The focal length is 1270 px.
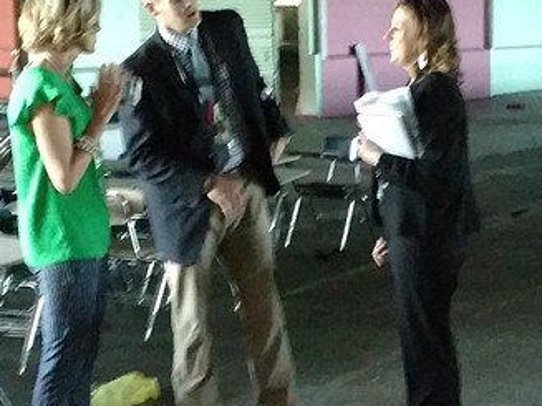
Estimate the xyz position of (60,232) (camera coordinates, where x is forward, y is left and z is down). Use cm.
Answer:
(353, 57, 8)

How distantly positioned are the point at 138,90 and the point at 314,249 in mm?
4320

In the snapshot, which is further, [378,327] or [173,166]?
[378,327]

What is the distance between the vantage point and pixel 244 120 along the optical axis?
4.13m

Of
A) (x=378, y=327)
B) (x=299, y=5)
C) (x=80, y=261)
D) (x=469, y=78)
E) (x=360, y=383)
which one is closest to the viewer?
(x=80, y=261)

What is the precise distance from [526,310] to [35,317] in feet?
8.18

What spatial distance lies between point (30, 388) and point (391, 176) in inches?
88.5

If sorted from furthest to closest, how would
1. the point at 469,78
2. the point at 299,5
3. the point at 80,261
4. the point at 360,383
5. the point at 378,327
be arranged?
the point at 469,78
the point at 299,5
the point at 378,327
the point at 360,383
the point at 80,261

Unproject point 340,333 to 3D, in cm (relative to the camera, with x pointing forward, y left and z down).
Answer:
(606, -33, 63)

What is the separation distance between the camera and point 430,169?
11.9ft

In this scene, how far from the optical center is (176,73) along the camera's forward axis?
4.03m

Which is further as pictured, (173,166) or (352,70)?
(352,70)

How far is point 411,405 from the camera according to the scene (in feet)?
12.4

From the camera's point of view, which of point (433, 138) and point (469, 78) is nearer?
point (433, 138)

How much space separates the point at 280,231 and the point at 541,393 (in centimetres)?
398

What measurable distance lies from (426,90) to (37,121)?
1088 millimetres

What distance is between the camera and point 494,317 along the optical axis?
20.6ft

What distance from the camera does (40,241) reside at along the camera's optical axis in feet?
11.6

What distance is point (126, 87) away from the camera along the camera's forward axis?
12.9ft

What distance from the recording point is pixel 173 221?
13.2 feet

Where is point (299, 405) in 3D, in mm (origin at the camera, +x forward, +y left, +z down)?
(4793, -107, 762)

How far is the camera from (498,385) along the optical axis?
16.8 ft

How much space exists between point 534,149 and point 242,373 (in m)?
8.81
